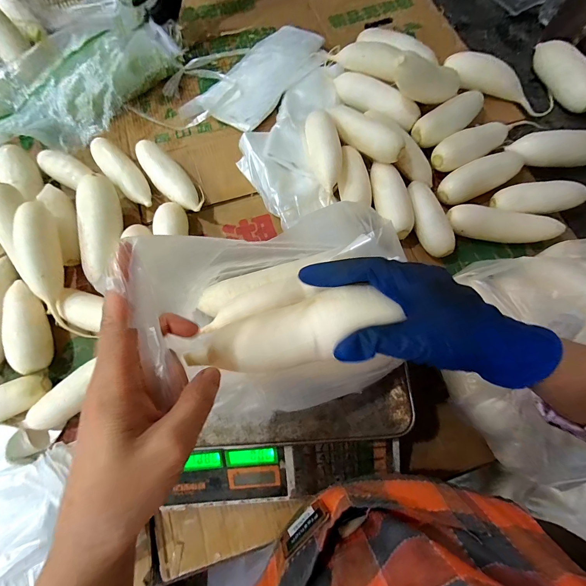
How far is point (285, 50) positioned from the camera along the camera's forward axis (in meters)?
0.657

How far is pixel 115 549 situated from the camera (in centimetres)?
14.2

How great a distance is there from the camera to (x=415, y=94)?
1.712 feet

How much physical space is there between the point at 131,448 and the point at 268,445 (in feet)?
0.677

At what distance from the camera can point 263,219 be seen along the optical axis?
54.9cm

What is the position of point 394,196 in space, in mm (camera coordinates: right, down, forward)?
(171, -162, 507)

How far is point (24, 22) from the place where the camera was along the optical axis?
2.100ft

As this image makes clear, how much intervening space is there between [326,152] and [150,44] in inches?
17.53

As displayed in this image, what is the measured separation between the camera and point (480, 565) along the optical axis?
18.0 centimetres

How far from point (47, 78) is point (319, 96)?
20.86 inches

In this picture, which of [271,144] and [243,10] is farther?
[243,10]

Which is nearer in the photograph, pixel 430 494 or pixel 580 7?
pixel 430 494

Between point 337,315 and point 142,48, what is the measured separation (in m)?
0.703

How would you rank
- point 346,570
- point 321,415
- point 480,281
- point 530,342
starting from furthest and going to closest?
point 480,281 > point 321,415 > point 530,342 > point 346,570

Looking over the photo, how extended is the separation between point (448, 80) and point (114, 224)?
632 millimetres

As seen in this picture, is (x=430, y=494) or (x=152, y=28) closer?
(x=430, y=494)

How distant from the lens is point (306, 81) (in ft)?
2.077

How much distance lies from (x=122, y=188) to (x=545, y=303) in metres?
0.658

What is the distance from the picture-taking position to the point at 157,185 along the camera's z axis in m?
0.534

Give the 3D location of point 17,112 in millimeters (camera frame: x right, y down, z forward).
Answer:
(-521, -341, 572)

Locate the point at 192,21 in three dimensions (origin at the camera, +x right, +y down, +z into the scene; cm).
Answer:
(-24.0, -64.8, 72.9)

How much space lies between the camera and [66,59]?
1.909 ft

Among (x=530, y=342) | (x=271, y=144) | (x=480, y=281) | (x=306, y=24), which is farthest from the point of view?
(x=306, y=24)
